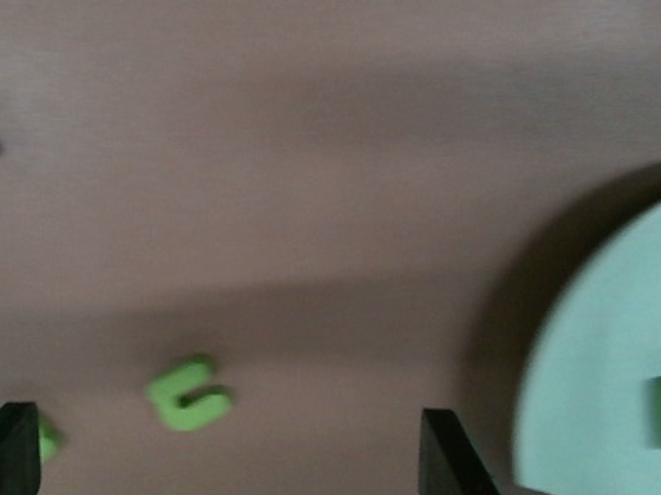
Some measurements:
Estimate the distance between the camera and the curved green letter. [cm] -> The curved green letter sits about 24.8cm away.
right of the claw: the curved green letter? (Y/N) -> N
